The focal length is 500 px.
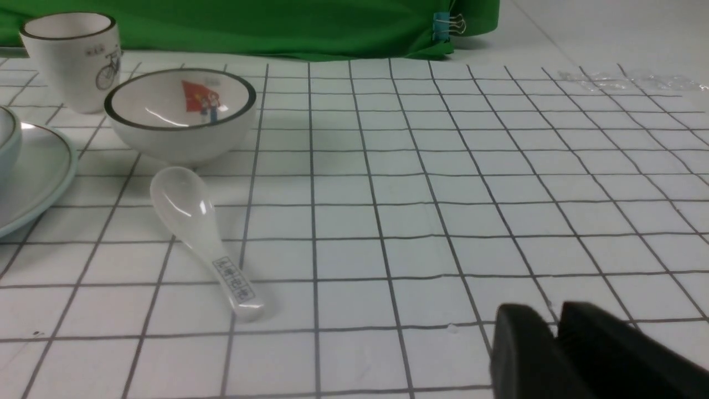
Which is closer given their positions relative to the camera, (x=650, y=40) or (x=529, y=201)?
(x=529, y=201)

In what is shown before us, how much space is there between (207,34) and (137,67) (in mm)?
92

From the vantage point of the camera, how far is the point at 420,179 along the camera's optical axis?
0.422 m

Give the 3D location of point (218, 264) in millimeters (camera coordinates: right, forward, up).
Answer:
(-92, 315, -35)

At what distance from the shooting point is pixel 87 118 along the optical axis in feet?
1.546

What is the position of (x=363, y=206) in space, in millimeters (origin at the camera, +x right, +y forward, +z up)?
(-1, 387, 2)

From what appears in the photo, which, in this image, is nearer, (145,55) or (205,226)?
(205,226)

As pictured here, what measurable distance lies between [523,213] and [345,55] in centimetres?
33.6

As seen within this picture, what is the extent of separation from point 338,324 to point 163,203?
0.152 metres

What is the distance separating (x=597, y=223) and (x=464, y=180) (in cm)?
10.7

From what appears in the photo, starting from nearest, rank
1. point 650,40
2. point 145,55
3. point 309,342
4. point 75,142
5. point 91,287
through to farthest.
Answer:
1. point 309,342
2. point 91,287
3. point 75,142
4. point 145,55
5. point 650,40

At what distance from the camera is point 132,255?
1.085 feet

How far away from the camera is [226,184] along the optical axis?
39.9 cm

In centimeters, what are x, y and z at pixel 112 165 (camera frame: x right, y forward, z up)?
(-20.6, 41.3, 3.5)

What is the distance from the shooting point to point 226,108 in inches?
17.56

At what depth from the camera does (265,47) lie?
613mm

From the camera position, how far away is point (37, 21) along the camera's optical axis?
0.450 metres

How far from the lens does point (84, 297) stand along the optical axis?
0.985 ft

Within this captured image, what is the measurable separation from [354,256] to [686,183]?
0.309m

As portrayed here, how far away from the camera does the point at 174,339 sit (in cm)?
27.9

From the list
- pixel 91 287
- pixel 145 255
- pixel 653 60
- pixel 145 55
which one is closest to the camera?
pixel 91 287

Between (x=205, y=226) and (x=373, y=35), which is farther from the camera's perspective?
(x=373, y=35)

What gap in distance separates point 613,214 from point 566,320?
0.332 metres
